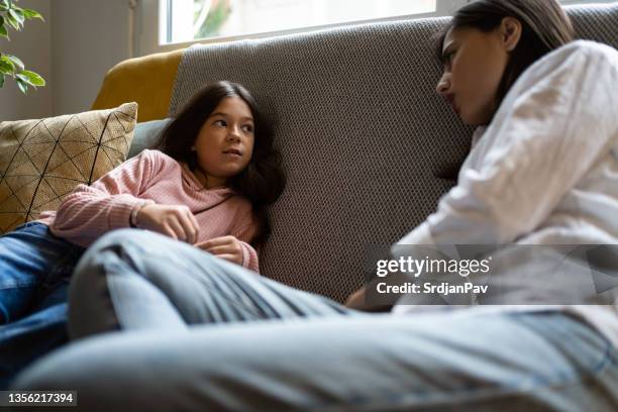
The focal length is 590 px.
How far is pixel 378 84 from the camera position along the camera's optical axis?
1246mm

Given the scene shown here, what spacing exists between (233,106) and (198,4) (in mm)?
1206

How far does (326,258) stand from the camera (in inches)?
46.2

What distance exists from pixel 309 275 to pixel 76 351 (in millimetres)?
783

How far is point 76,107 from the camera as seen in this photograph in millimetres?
2709

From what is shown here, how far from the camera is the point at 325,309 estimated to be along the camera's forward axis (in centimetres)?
69

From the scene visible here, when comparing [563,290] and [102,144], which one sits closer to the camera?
[563,290]

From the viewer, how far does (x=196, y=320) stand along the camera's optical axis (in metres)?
0.65

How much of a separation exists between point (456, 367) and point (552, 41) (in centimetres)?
66

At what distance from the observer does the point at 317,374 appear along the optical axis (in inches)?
17.0

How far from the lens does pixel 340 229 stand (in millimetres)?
1179

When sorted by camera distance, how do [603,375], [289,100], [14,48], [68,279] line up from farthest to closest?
1. [14,48]
2. [289,100]
3. [68,279]
4. [603,375]

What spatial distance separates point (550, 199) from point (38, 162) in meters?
1.20

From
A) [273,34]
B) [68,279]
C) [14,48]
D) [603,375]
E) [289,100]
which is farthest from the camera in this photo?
[14,48]

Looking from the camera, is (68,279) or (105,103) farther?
(105,103)

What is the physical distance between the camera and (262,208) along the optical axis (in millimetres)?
1313

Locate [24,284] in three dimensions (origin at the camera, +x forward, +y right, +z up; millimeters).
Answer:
(1092, -528, -145)

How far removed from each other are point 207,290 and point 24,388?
0.27 m

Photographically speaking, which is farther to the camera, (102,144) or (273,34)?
(273,34)

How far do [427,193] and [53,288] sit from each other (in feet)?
2.41

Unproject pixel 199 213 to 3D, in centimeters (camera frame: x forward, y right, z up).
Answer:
(128, -24, -2)

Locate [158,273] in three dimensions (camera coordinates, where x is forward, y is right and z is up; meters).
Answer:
(0.65, -0.17, -0.07)

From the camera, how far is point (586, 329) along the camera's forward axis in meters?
0.58
